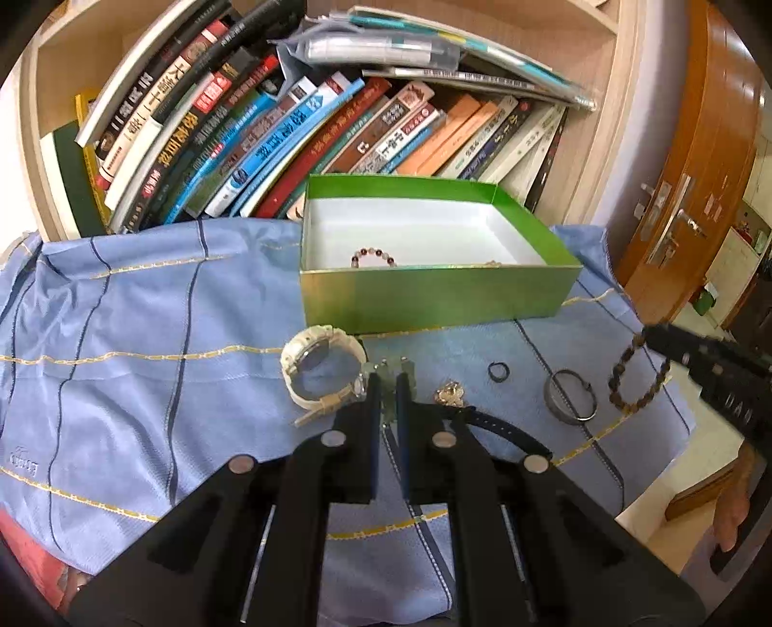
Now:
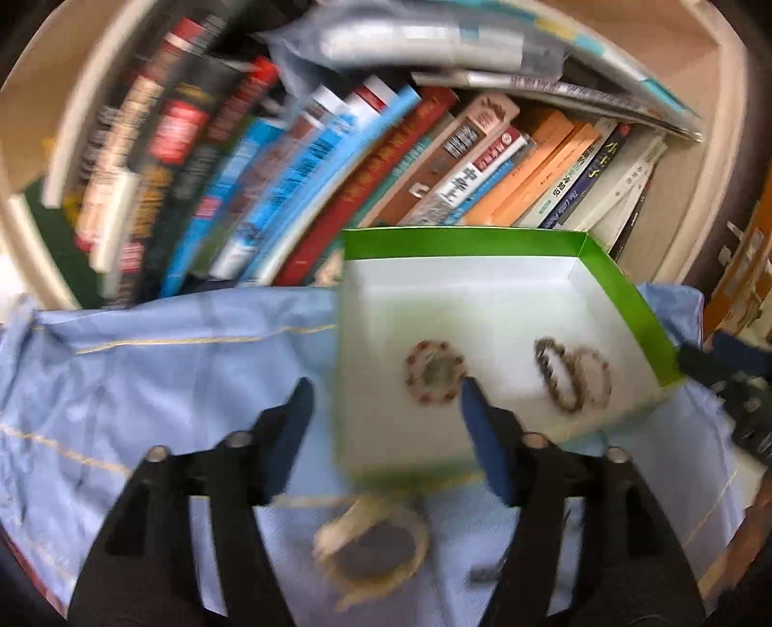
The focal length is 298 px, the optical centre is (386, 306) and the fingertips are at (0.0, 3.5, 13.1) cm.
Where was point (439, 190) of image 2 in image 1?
[377, 148]
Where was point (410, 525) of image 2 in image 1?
[353, 348]
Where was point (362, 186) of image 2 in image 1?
[323, 144]
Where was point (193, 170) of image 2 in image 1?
[209, 125]
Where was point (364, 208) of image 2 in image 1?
[324, 159]
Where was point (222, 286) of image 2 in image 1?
[211, 218]
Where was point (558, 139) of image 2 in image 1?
[469, 113]
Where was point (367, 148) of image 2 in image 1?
[328, 118]
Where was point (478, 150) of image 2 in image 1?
[404, 120]
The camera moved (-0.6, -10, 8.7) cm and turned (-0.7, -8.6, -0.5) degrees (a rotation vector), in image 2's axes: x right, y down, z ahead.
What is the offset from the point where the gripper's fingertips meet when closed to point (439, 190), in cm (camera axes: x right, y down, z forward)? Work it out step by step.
In image 1: (377, 148)
Lens distortion: too large to triangulate
Depth by eye ≈ 24.2 cm
Right of the camera ≈ 4.6 cm
Down from the camera ≈ -10.1 cm
From the fingertips = (right, down, depth) - fingertips = (4.6, -10.1, 24.2) - (0.0, 3.5, 13.1) = (4.6, -13.6, 11.1) cm
Between the fingers? no
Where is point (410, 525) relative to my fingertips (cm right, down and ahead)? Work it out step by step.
In image 1: (353, 348)
Lens distortion: too large to triangulate
Depth by eye ≈ 14.0 cm
Right of the camera ≈ 1.4 cm
Down from the camera ≈ 13.0 cm
From the fingertips = (right, down, depth) - fingertips = (1.4, 13.0, 14.0) - (0.0, 3.5, 13.1) = (1.4, 9.5, 0.9) cm
Between the fingers? no
